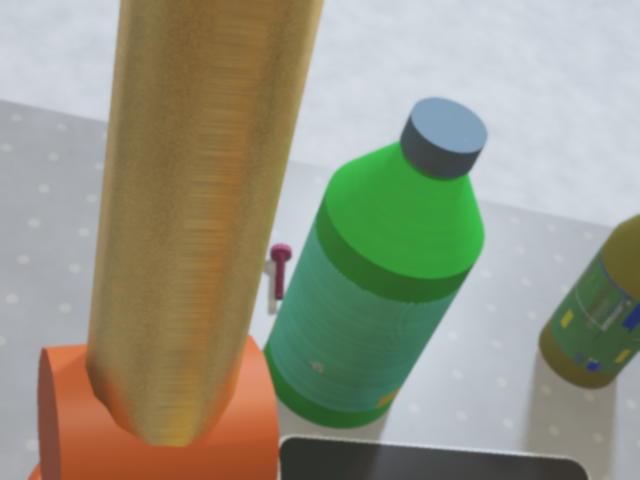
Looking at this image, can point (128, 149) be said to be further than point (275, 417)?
No

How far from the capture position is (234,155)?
224mm

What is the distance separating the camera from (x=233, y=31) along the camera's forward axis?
0.20 meters

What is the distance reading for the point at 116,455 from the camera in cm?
27.6

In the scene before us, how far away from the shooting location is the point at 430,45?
211.7 cm

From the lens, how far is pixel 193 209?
0.758 feet

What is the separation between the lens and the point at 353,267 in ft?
1.21

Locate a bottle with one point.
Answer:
(379,269)

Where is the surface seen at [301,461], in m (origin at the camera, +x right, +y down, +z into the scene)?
(-0.008, 0.096, 0.414)

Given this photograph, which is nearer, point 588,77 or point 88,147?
point 88,147

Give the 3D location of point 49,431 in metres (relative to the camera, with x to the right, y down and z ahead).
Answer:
(-0.083, 0.059, 0.294)

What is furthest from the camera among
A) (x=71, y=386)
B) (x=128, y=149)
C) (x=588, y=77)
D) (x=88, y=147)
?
(x=588, y=77)

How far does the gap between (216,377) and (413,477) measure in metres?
0.18

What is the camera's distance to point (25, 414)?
0.40 m

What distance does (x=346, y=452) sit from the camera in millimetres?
424

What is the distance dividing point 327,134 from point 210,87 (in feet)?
5.29

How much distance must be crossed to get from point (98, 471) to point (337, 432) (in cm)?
18.0

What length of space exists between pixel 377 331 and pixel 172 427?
12.9cm
